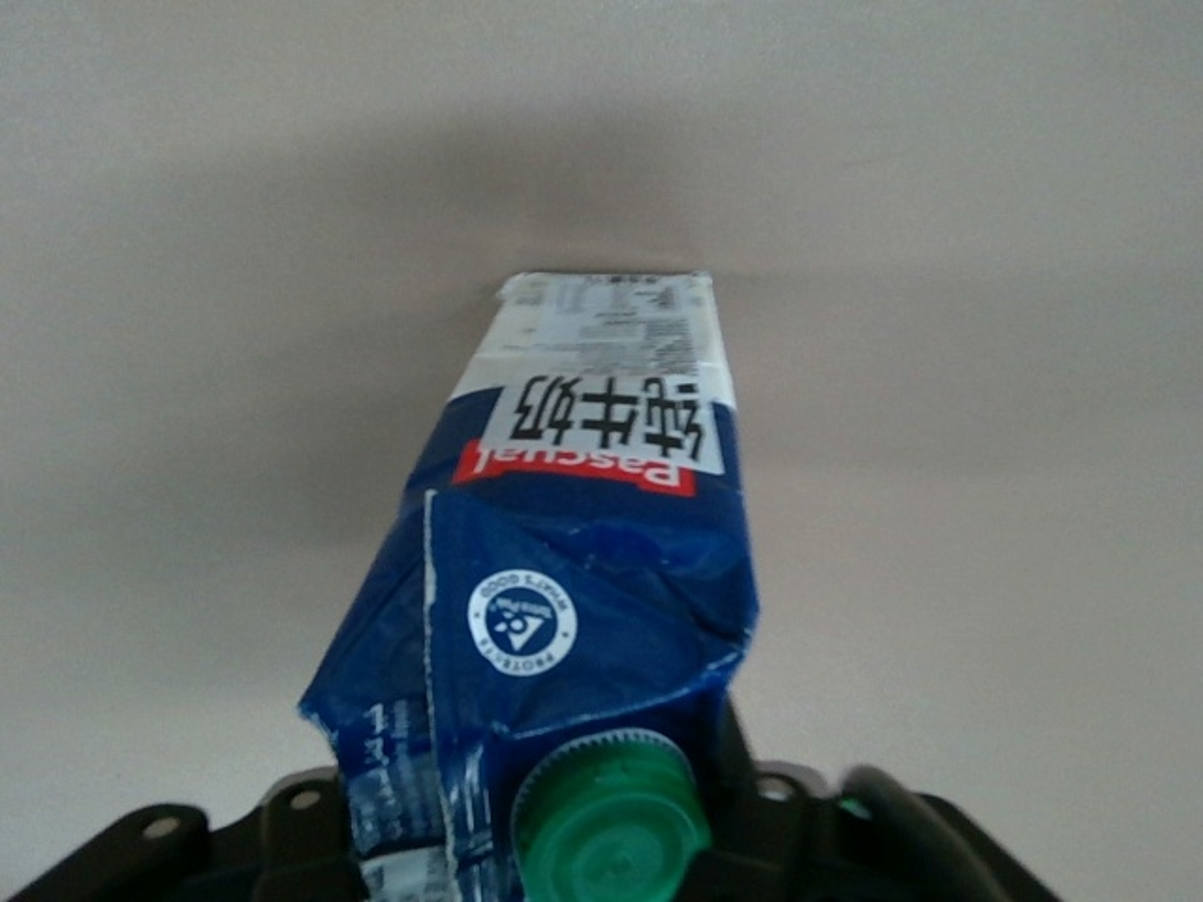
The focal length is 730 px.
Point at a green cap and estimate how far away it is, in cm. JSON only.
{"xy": [611, 827], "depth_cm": 10.6}
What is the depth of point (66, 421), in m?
0.306
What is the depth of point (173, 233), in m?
0.267
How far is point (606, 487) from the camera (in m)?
0.135
